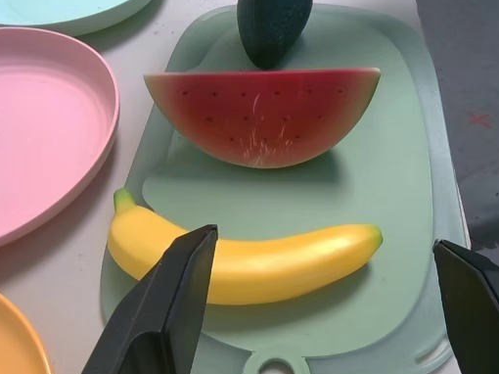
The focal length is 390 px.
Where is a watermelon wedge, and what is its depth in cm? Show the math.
Location: (259, 118)
Edges: (170, 122), (360, 117)
Size in the image = sqrt((360 - 170)**2 + (122 - 117)**2) = 190 px
Physical size ~ 10.4 cm
Depth = focal length * physical size / size in the image = 390 * 10.4 / 190 = 21.3 cm
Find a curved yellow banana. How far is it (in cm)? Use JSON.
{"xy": [255, 272], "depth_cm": 18.3}
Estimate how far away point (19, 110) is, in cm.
26.5
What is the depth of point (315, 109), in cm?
20.6
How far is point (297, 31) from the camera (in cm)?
29.5
